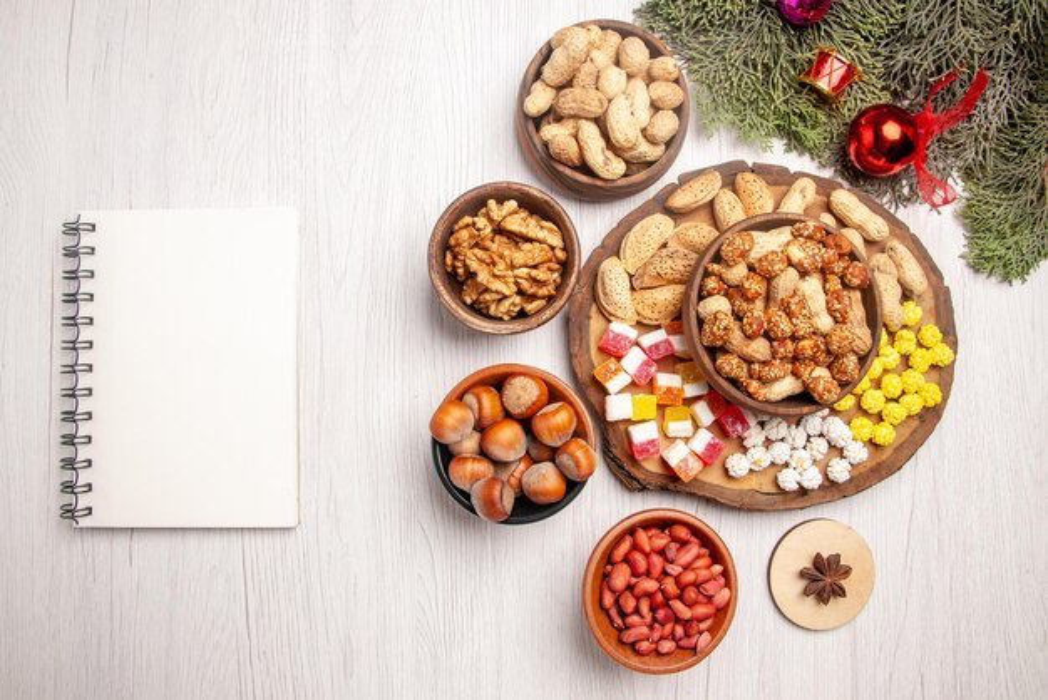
Input: Check the length of the white notebook cover located at (191, 367). Tell me briefly.
Output: Somewhere around 8.1 inches.
Input: Jaw opening for the brown ceramic bowl located at (708, 354)? Answer in a sentence.
Output: That'd be about 4.6 inches.
Input: How far is the white notebook cover located at (191, 367) to the wooden coaster slice located at (802, 556)? Tell me briefly.
Output: About 16.5 inches.
Input: Judging by the image, how wide do you think the round wooden serving board located at (714, 473) is? Tell me briefly.
Output: About 9.5 inches across.
Input: Judging by the image, how wide do you think the white notebook cover located at (191, 367) is? Tell me briefly.
Output: Maybe 5.4 inches.
